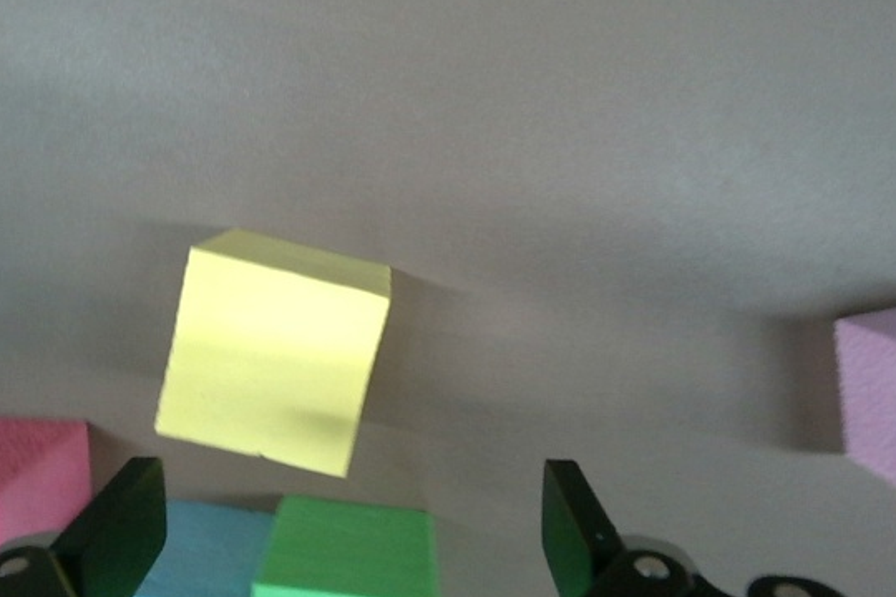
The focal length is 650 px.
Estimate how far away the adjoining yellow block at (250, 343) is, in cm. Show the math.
Physical size ≈ 6.0 cm
Endpoints: (176, 326), (368, 371)
Apparent size = √((368 - 176)² + (371 - 326)²) = 197 px
Distance from the camera = focal length × physical size / apparent size = 650 × 6.0 / 197 = 19.8 cm
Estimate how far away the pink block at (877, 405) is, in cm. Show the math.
Physical size ≈ 6.2 cm
Endpoints: (877, 312), (877, 471)
Apparent size = 471 - 312 = 159 px
Distance from the camera = focal length × physical size / apparent size = 650 × 6.2 / 159 = 25.3 cm
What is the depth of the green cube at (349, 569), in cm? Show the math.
Physical size ≈ 6.2 cm
Endpoints: (262, 569), (435, 569)
Apparent size = 435 - 262 = 173 px
Distance from the camera = focal length × physical size / apparent size = 650 × 6.2 / 173 = 23.3 cm
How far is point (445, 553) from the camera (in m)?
0.273
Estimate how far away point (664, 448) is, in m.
0.266
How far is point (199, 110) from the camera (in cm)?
24.6
